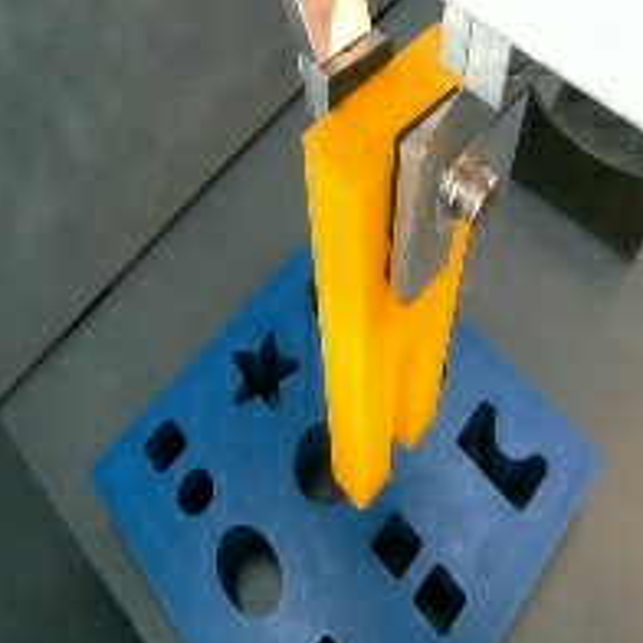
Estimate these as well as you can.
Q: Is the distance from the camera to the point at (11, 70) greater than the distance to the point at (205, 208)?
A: No.
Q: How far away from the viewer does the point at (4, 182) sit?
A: It's about 16.0 in away.
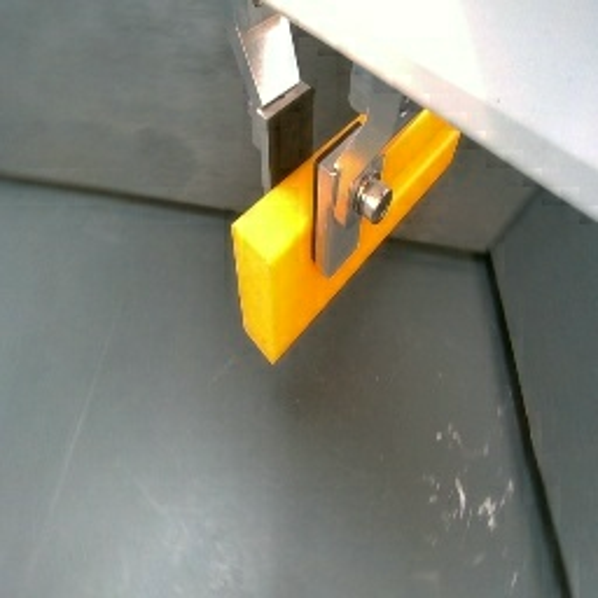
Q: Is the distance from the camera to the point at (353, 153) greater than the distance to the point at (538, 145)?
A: Yes.
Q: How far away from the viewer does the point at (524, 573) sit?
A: It's about 7.0 in away.
